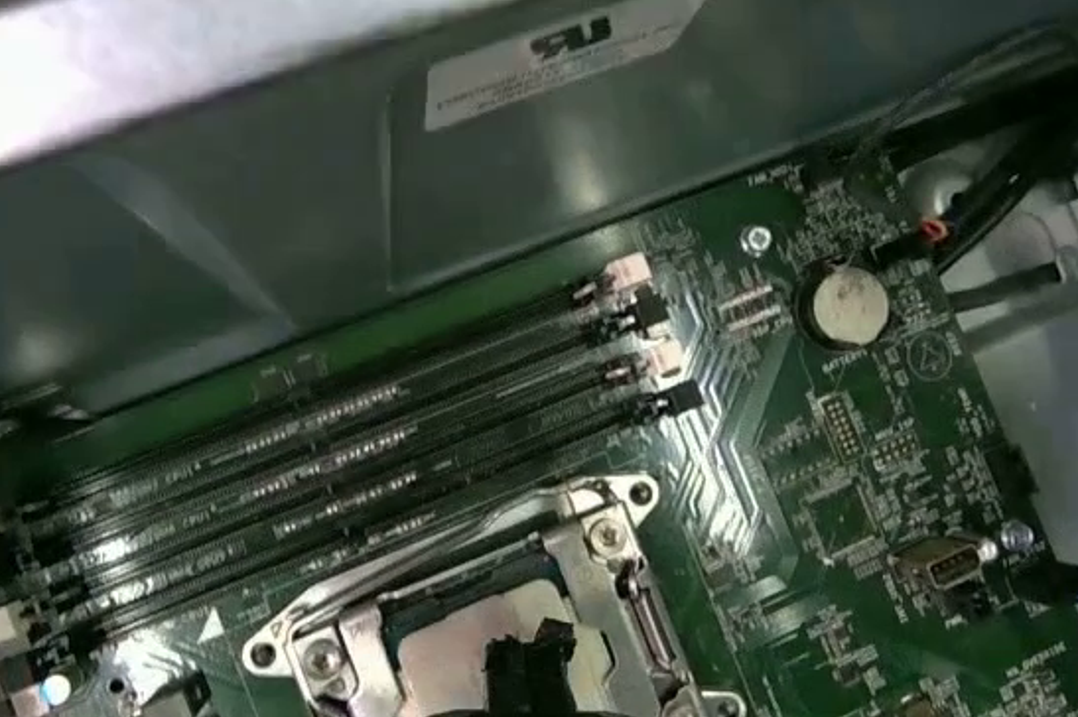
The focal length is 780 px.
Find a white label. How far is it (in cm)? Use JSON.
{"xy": [570, 52], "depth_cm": 7.9}
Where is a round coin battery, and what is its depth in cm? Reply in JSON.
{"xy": [844, 300], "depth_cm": 19.3}
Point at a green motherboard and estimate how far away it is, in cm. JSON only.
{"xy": [874, 515], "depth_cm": 19.6}
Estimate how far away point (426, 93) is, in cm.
7.7
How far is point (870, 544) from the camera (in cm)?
19.5
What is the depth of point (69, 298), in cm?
10.5
